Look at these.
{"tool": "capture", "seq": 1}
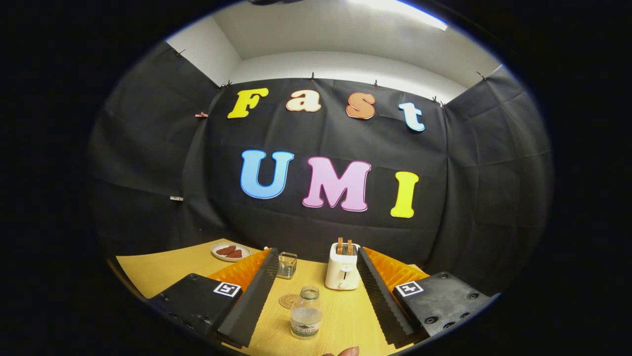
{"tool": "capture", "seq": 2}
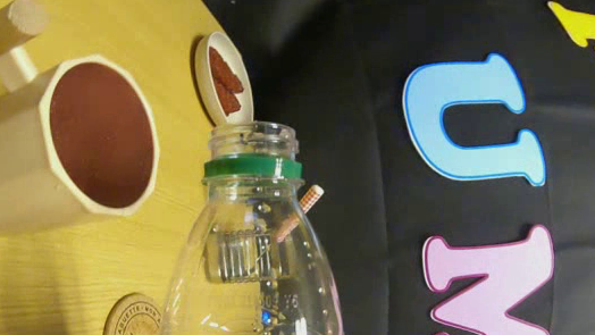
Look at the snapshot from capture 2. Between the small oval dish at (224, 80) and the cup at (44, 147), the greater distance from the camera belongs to the small oval dish.
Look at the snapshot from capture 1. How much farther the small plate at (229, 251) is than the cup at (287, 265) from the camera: 99 mm.
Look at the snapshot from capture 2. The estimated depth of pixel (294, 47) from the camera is 811 mm.
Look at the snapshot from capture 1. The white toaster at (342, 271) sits 429 mm from the camera.
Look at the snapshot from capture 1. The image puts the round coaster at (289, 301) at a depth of 345 mm.
